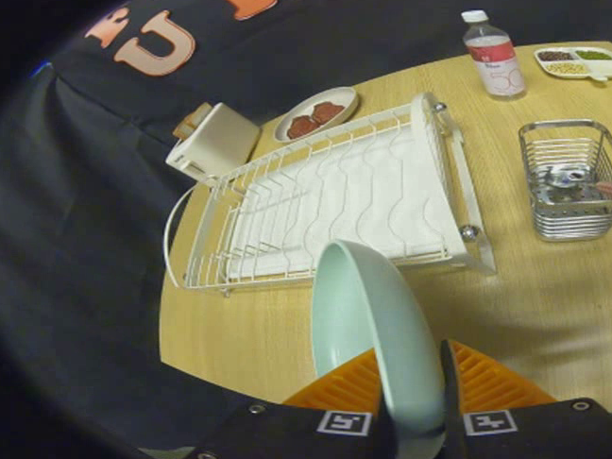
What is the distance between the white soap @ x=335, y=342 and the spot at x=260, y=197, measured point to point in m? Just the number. white soap not found
